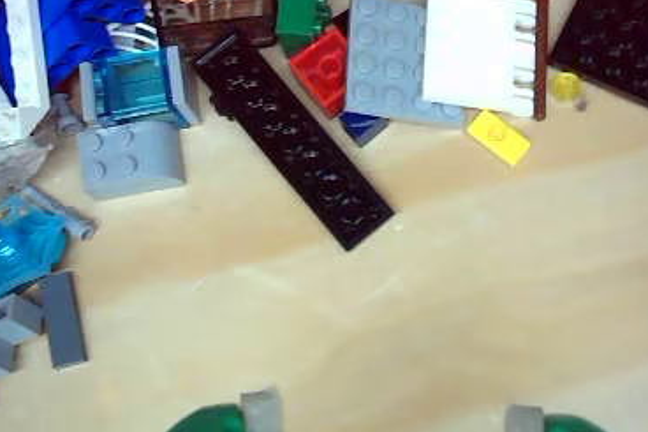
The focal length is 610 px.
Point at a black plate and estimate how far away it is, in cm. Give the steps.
Pixel: (294, 141)
Edges: (267, 158), (314, 118)
Size in the image = sqrt((314 - 267)^2 + (158 - 118)^2) = 62 px
Physical size: about 2.0 cm
Distance = focal length * physical size / size in the image = 610 * 2.0 / 62 = 19.7 cm
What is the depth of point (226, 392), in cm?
19.2
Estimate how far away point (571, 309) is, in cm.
19.6
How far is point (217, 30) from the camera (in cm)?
20.2
